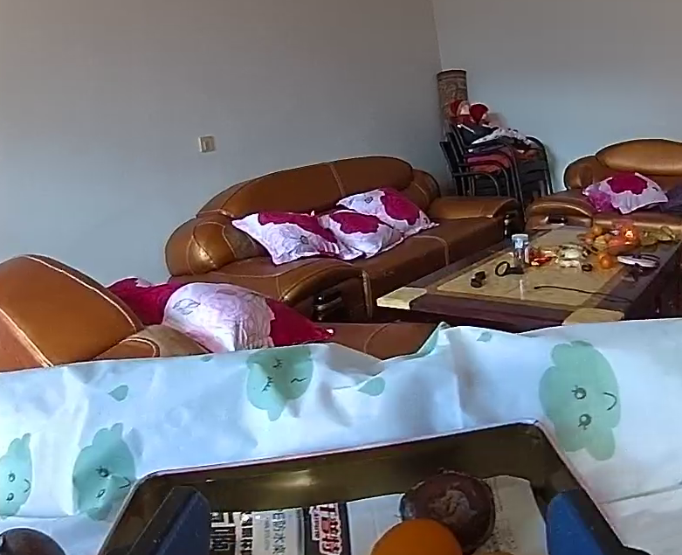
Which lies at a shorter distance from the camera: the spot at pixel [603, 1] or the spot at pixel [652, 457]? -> the spot at pixel [652, 457]
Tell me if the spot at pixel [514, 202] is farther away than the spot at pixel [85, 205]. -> yes
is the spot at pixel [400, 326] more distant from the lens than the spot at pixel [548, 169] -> no
